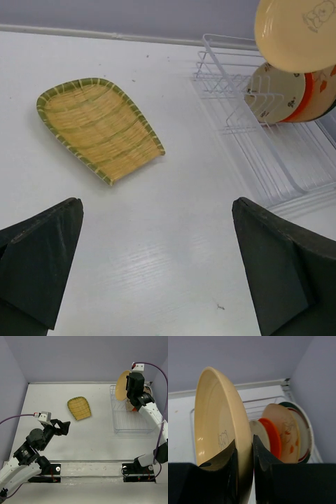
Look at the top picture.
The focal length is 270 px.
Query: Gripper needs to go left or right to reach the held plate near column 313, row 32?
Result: The answer is right.
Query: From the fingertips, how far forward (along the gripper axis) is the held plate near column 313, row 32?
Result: The held plate near column 313, row 32: 36.5 centimeters.
